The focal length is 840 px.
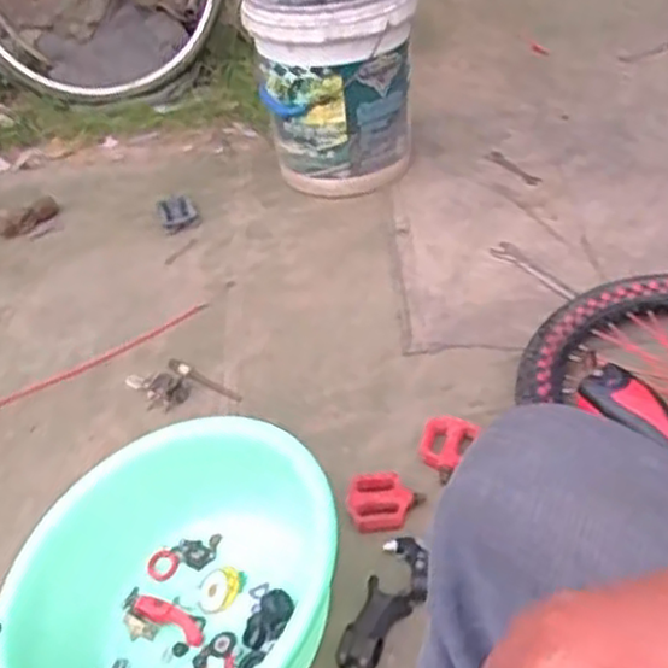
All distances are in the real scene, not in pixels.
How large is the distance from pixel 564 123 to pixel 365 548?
114.7cm

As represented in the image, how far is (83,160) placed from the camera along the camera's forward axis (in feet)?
5.91

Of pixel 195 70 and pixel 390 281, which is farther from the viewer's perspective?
pixel 195 70

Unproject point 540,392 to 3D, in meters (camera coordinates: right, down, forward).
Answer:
(0.267, 0.075, 1.087)

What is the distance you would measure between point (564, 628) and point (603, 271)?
1.21 metres

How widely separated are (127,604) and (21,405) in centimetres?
37.1

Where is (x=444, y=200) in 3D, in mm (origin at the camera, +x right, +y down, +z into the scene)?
(207, -251, 1573)

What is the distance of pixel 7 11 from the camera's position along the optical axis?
209.0cm

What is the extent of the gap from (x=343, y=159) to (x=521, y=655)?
146.1 cm

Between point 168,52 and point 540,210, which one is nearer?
point 540,210

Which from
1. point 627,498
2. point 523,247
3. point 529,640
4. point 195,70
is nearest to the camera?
point 529,640

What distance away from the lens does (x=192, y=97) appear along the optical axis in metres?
1.96

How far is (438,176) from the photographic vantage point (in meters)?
1.63

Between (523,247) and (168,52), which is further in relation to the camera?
(168,52)

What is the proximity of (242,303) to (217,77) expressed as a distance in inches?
32.93

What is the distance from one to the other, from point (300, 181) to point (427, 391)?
61.0 centimetres

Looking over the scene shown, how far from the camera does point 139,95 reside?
1.93 meters

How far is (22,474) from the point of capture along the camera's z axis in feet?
3.61

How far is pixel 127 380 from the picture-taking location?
124.1cm

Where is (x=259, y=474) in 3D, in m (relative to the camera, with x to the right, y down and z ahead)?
(-0.077, 0.146, 0.888)

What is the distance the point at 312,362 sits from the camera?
4.100ft

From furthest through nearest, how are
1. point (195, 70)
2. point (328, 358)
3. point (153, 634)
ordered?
point (195, 70)
point (328, 358)
point (153, 634)

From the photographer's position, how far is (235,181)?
1.66 meters
